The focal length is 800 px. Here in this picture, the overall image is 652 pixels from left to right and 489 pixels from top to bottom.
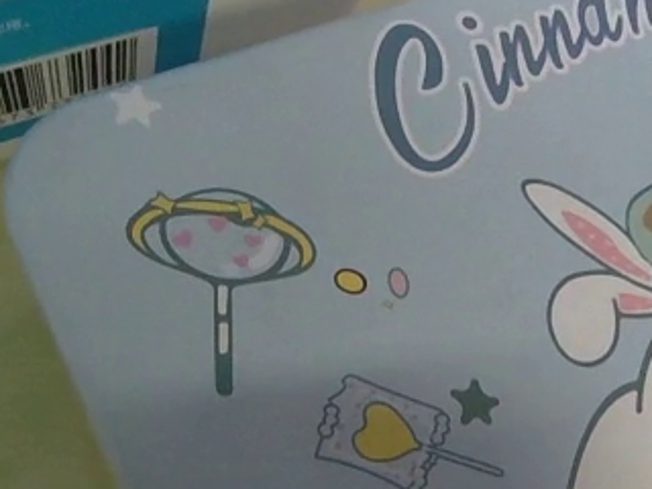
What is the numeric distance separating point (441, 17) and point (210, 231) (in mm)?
48

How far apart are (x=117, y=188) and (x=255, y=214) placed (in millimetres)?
18

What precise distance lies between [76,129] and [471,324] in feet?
0.189

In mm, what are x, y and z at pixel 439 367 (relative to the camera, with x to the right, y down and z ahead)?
(15, 16, 103)

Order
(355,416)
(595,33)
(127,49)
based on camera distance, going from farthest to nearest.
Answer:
(127,49) → (595,33) → (355,416)

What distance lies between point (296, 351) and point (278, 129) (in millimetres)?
31

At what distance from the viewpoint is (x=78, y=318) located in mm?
98

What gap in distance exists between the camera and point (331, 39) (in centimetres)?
11.6

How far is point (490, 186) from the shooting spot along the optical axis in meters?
0.113

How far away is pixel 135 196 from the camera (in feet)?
0.341

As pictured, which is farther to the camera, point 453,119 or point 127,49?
point 127,49

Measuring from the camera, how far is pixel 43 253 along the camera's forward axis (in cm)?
10.0

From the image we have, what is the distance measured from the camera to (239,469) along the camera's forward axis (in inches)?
3.72

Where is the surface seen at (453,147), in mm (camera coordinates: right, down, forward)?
(18, -14, 114)

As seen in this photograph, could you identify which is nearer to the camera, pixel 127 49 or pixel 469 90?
pixel 469 90

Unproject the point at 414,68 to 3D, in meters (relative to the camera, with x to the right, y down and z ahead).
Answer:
(0.013, -0.025, 0.117)

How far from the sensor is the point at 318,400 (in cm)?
9.9

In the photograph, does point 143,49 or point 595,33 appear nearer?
point 595,33

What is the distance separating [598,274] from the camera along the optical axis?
11.1 centimetres

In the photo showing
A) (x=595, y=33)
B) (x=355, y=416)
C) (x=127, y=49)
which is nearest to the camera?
(x=355, y=416)

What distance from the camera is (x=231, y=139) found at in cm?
10.9

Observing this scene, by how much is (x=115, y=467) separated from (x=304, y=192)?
42 mm
